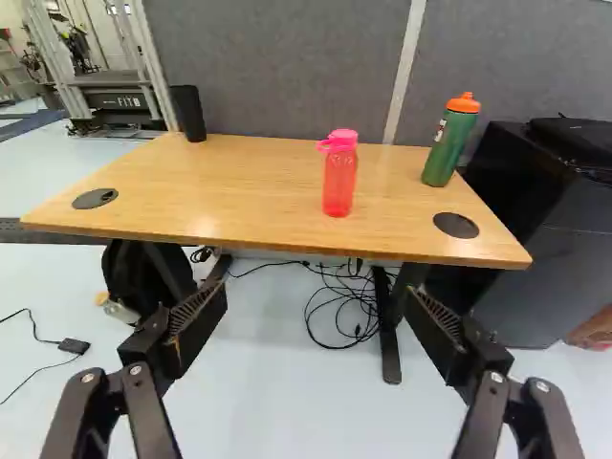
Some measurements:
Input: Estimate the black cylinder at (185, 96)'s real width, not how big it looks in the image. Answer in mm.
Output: 82 millimeters.
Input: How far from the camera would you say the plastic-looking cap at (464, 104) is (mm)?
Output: 500 millimeters.
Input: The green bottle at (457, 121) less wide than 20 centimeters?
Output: Yes.
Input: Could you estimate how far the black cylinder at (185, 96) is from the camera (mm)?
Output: 704 millimeters.
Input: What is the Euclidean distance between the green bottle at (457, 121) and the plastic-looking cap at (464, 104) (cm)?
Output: 3.5 centimeters.
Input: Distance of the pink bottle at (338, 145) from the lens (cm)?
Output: 40.7 centimeters.
